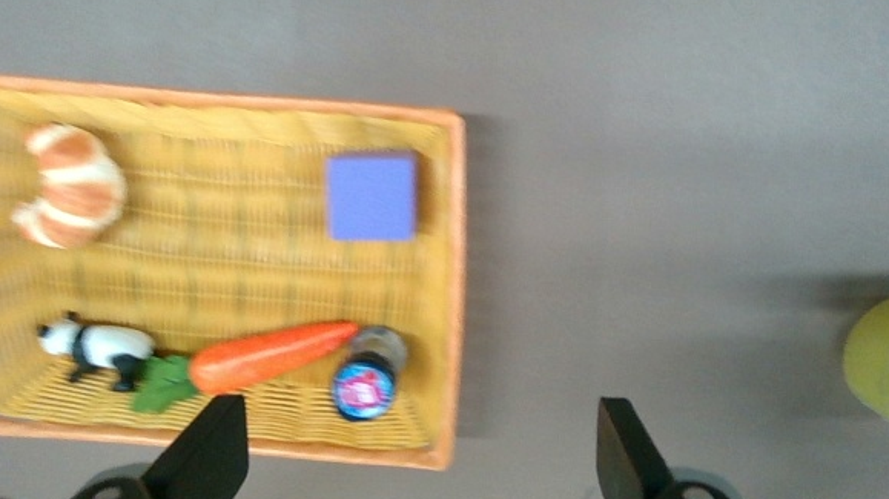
Tell me the gap between the fingertips and the small bottle. Give it in inches. 11.2 inches.
What's the range from the camera to the carrot in inches? 19.3 inches.
Relative to the gripper, how far over to the left or right is the toy panda in inches? Left: 11.4 inches.
distance camera the toy panda
Give it in inches. 19.3 inches.
The gripper needs to line up with the carrot; what side-to-side move does that take in inches? Left: 5.8 inches.
